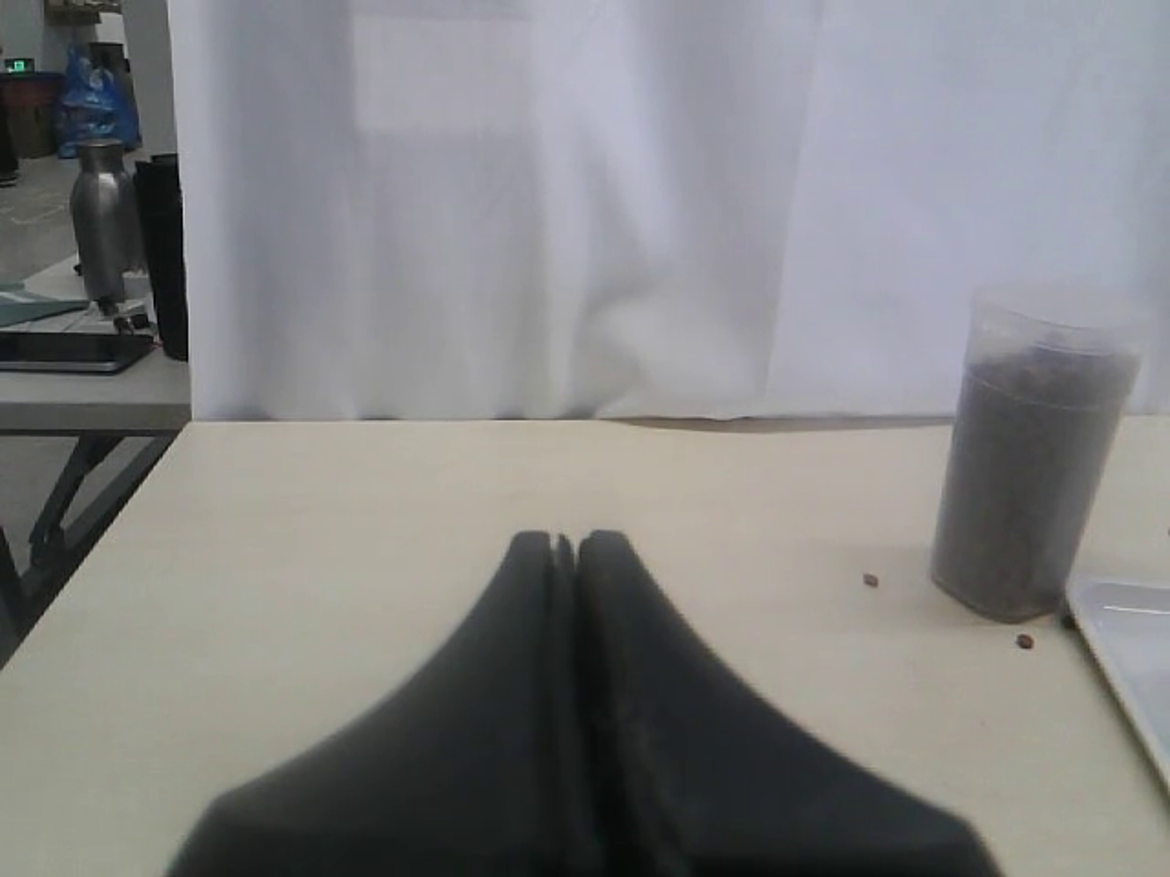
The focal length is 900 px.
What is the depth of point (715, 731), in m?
0.070
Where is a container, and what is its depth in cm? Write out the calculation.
Pixel: (1028, 459)
Edge pixels: (1005, 621), (1066, 287)
Span in pixels = sqrt((1066 - 1005)^2 + (621 - 287)^2) = 340 px
True span: about 18.7 cm
Depth = focal length * true span / span in pixels = 900 * 18.7 / 340 = 49.5 cm
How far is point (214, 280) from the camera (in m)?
0.699
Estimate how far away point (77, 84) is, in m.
3.647
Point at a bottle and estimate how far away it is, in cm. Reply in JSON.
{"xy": [103, 220], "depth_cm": 103.5}
